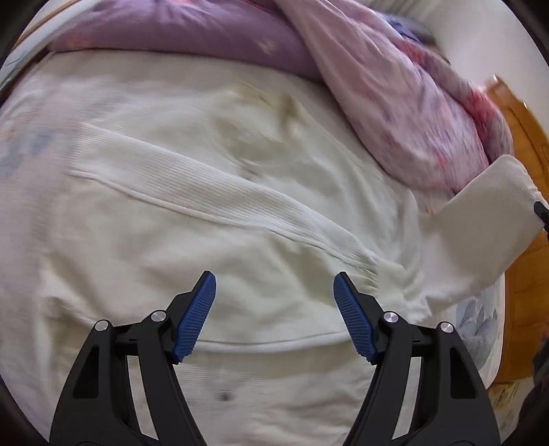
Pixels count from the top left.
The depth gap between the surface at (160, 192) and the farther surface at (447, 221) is 169 mm.
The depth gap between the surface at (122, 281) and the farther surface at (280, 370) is 21 mm.
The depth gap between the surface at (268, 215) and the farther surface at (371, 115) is 109 mm.
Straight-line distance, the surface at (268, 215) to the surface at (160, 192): 106 mm.
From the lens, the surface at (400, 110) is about 285 mm away.
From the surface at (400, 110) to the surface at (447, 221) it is 253 mm.
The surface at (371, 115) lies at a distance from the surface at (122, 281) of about 422 mm.
